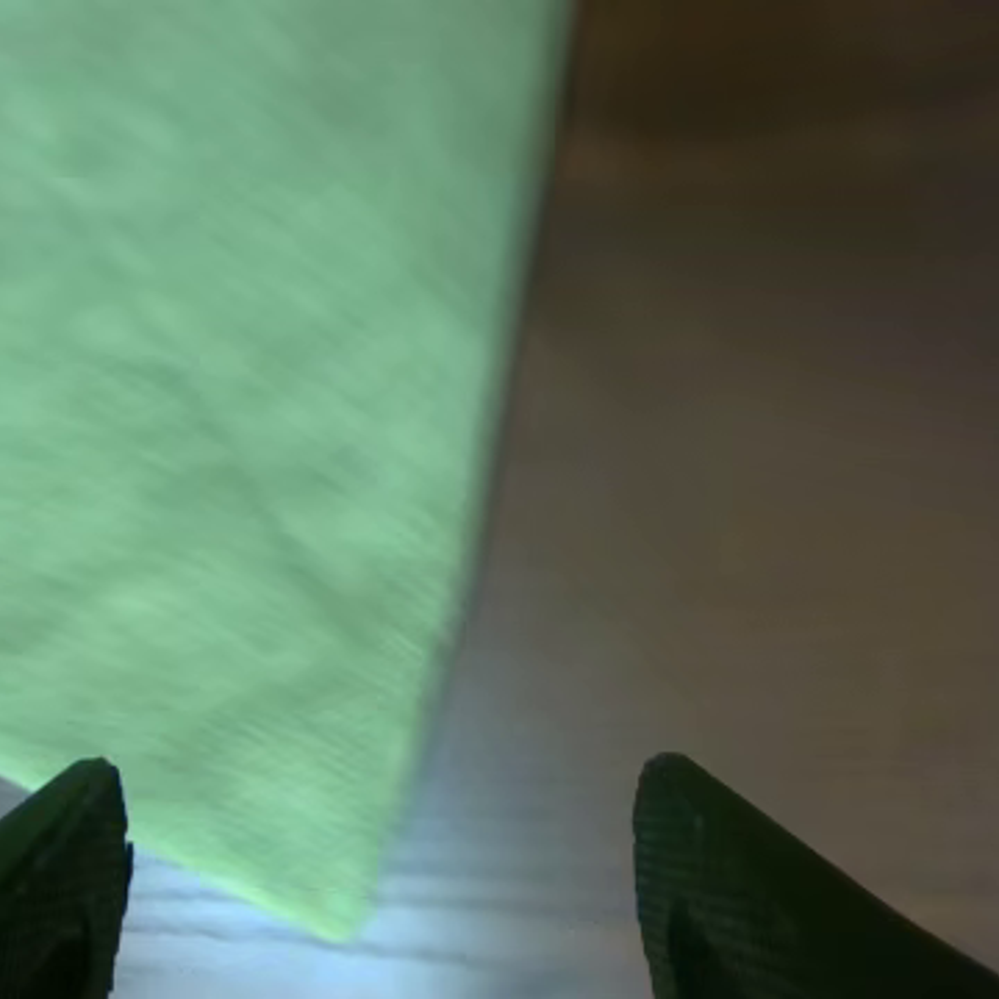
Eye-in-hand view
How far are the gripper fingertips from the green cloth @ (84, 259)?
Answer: Approx. 6.4 inches
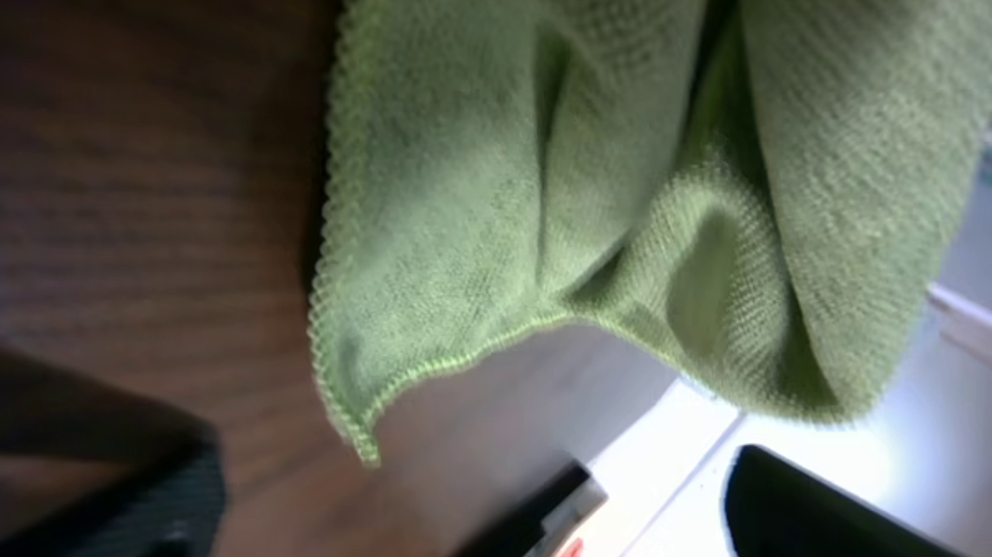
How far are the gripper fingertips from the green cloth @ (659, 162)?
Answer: Approx. 2.8 inches
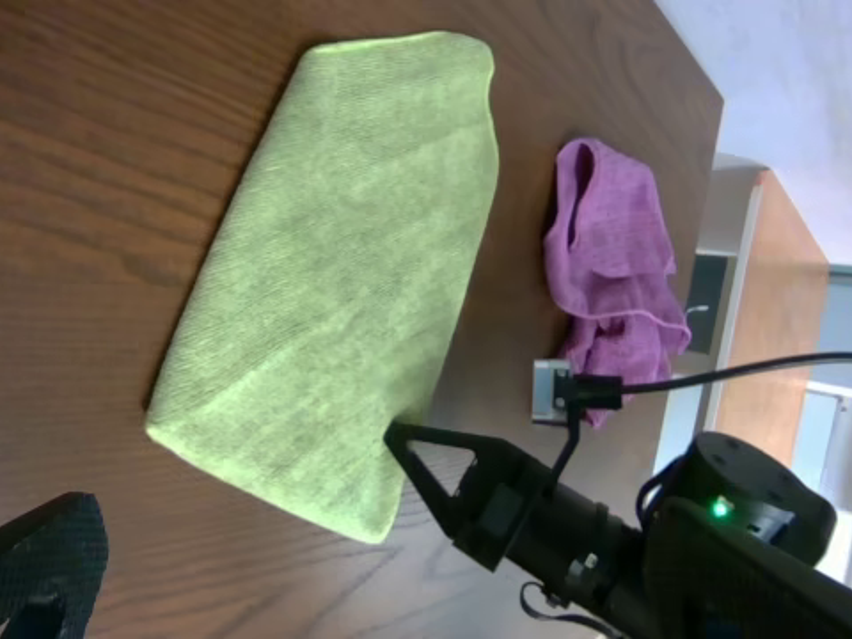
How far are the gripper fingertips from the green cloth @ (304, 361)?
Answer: Approx. 9.0 inches
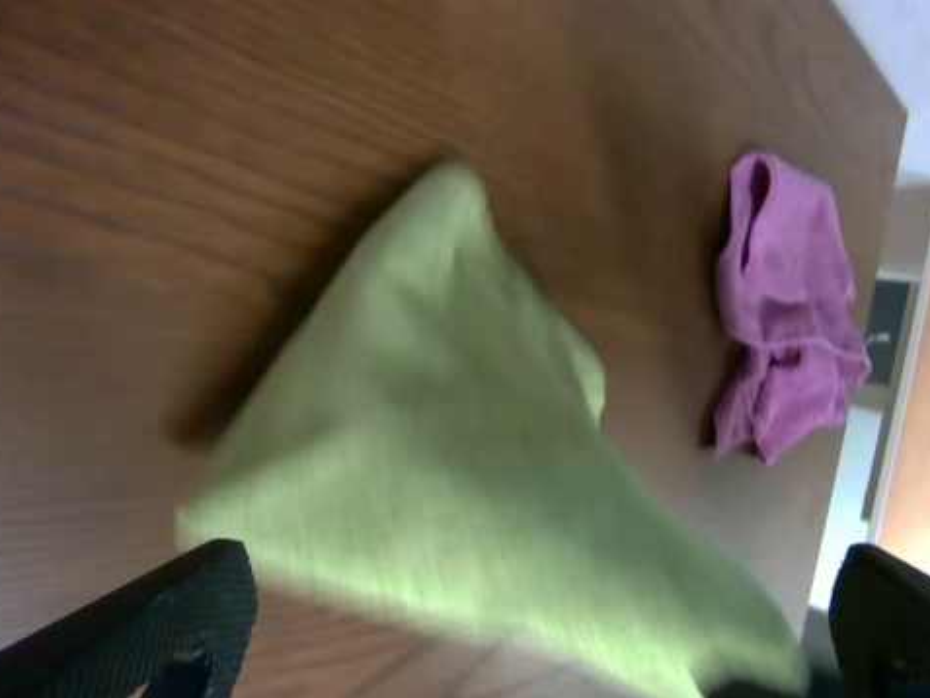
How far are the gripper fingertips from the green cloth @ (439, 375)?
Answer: Approx. 7.3 inches
